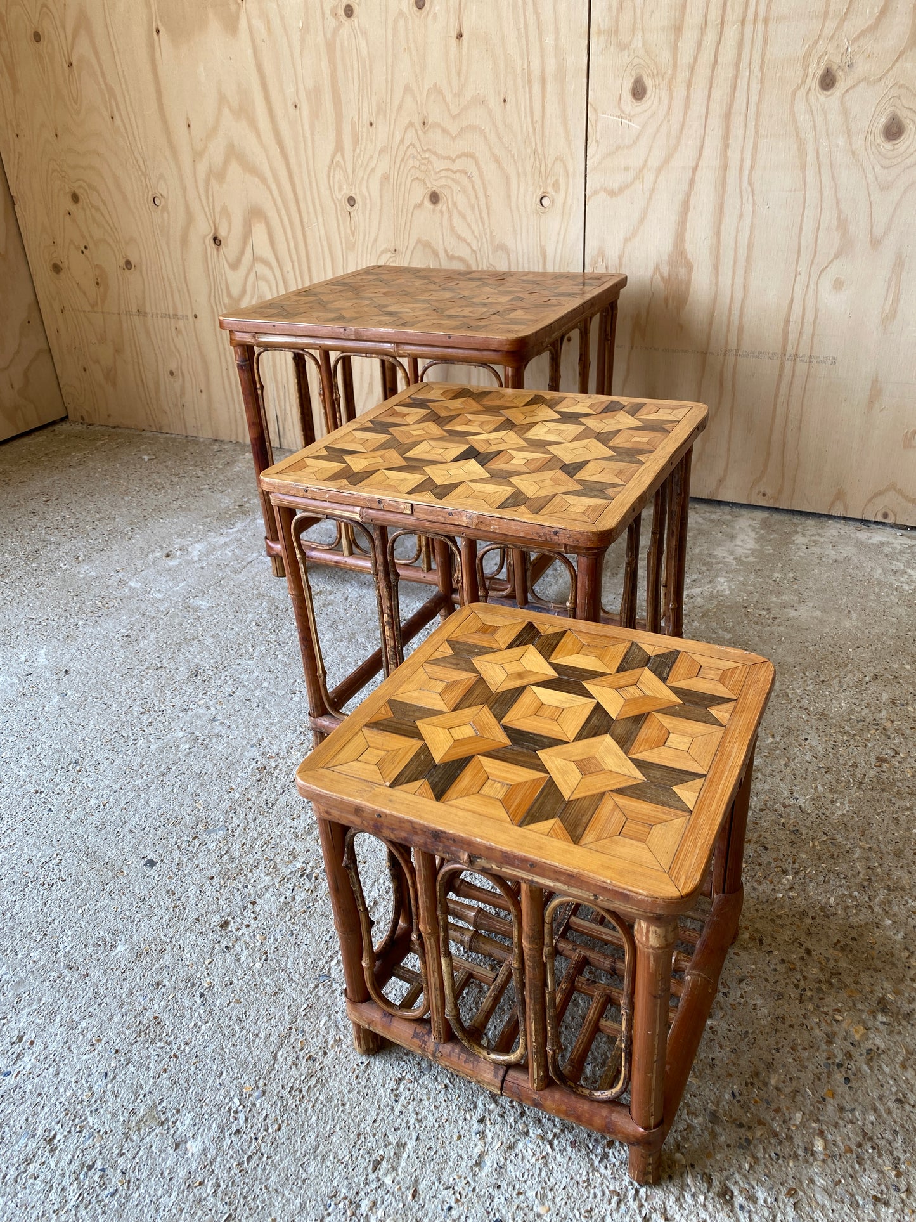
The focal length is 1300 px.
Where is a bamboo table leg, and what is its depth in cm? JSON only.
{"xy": [651, 1035], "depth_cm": 118.8}
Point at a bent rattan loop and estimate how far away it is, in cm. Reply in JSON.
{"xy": [515, 963], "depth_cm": 125.2}
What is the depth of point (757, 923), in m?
1.61
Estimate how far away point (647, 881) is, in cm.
109.6
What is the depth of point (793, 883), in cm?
166.3
